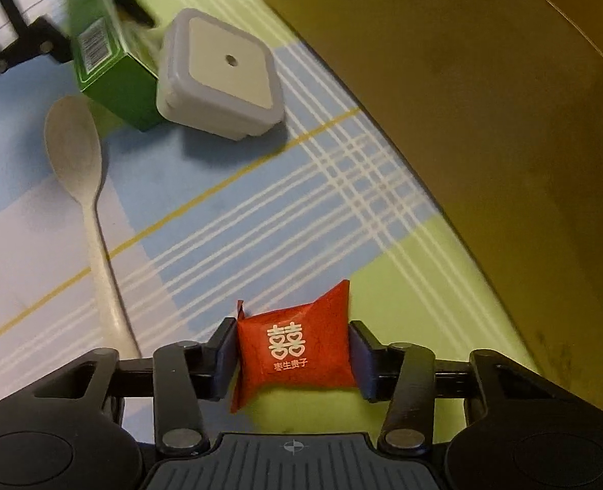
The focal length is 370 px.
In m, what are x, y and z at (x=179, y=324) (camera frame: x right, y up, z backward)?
(-0.057, -0.037, -0.169)

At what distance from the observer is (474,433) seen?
5.6 centimetres

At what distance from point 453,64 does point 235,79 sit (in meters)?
0.10

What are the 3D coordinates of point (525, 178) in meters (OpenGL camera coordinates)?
(0.081, 0.023, -0.119)

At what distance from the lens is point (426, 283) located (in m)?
0.18

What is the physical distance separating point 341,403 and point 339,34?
7.21 inches

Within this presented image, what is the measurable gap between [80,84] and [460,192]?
188 mm

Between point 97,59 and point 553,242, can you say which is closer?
point 553,242

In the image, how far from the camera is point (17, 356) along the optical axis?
156mm

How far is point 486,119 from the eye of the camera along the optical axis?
122 millimetres

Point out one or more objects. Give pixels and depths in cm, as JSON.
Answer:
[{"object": "plaid tablecloth", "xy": [19, 252], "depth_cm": 17.4}]

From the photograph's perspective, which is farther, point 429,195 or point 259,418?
point 429,195

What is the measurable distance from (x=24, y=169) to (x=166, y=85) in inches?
4.78

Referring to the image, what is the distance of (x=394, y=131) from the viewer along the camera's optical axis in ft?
0.62

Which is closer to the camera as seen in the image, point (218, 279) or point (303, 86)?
point (218, 279)

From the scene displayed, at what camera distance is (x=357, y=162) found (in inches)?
7.84

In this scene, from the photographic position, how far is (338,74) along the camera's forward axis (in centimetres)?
20.8

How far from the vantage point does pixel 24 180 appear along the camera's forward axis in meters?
0.19
